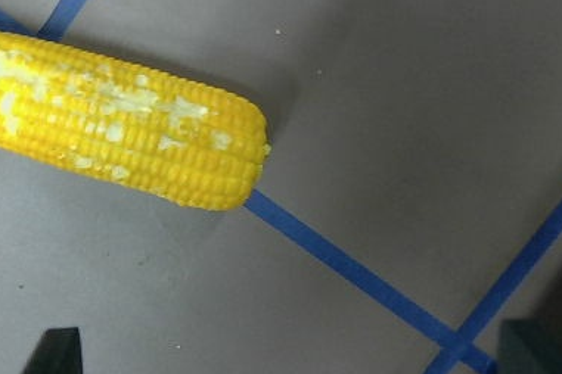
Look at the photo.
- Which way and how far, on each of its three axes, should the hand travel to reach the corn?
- You'd move 0.068m left, 0.038m up and 0.108m forward.
